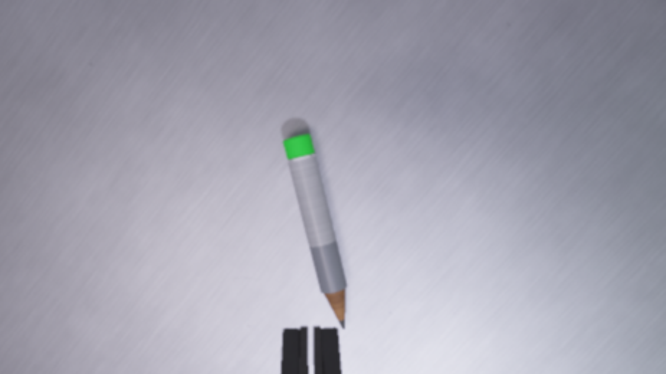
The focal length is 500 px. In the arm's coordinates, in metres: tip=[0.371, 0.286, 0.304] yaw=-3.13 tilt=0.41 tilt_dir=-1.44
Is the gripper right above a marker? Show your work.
Marker: pixel (317, 222)
Spot straight below the gripper: (326, 210)
Error right in the picture ≈ -0.006 m
Error up in the picture ≈ -0.007 m
Picture right, in the arm's axes = (cos(yaw), sin(yaw)) = (cos(-3.13), sin(-3.13)) = (-1.000, -0.012)
Picture up, in the arm's axes = (-sin(yaw), cos(yaw)) = (0.012, -1.000)
Move = error right × picture right + error up × picture up = -0.006 × (-1.000, -0.012) + (-0.007) × (0.012, -1.000) = (0.006, 0.007) m
Target = tip + move = (0.371, 0.286) + (0.006, 0.007) = (0.377, 0.293) m
Length of the move = √(0.006² + 0.007²) = 0.009 m
Lined up (within 0.02 m)? 0.009 < 0.02, so yes
